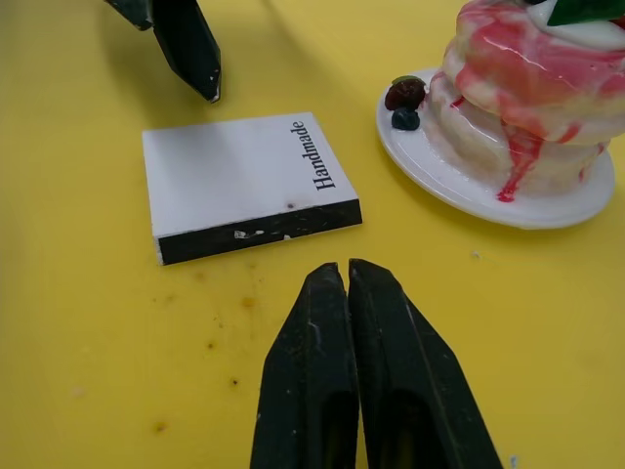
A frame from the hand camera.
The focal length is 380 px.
Between the point at (319, 368) and the point at (159, 27), how far is it?
A: 12.1 cm B: 19.6 cm
Answer:
B
Find which of the point at (211, 104) and the point at (497, 230) lies farther from the camera.
A: the point at (497, 230) B: the point at (211, 104)
Answer:
B
Find the distance between the point at (17, 336) and the camera.
A: 3.9 cm B: 12.2 cm C: 6.9 cm D: 21.6 cm
Answer:
B
How much farther away does the point at (159, 27) sit than the point at (269, 182)?
A: 27.6 cm B: 2.7 cm C: 5.9 cm D: 12.7 cm
Answer:
B
Please report the distance between the lens and the point at (319, 368).
A: 6.2 cm B: 21.4 cm C: 11.5 cm
Answer:
A
depth of the point at (479, 113)
A: 15.6 cm B: 7.2 cm
Answer:
A
